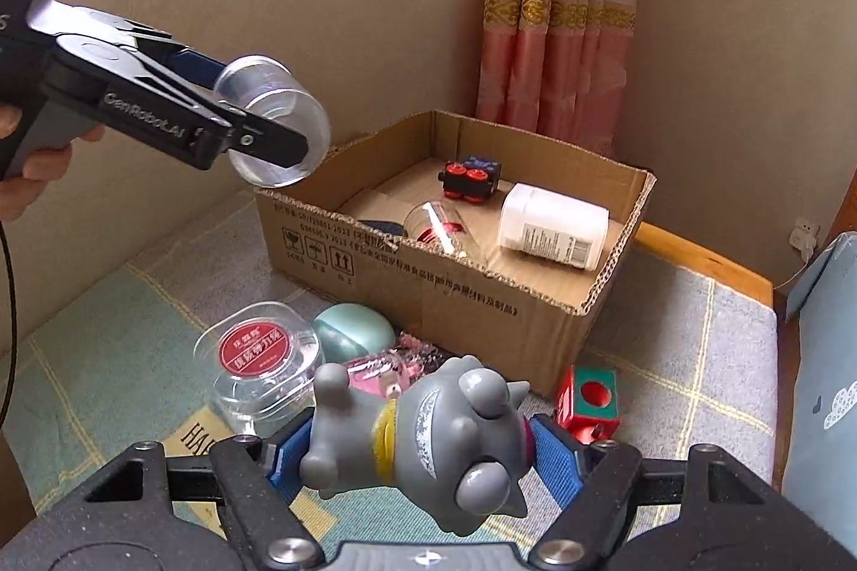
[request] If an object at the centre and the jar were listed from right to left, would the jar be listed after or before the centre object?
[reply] After.
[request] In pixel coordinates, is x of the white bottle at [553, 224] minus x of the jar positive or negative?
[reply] Positive.
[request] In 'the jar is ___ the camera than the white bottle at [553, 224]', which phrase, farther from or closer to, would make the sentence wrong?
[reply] Farther from.
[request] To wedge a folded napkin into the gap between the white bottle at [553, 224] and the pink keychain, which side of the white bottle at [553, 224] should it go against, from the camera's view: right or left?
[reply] Left.
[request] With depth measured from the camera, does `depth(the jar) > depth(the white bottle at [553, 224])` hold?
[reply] No.
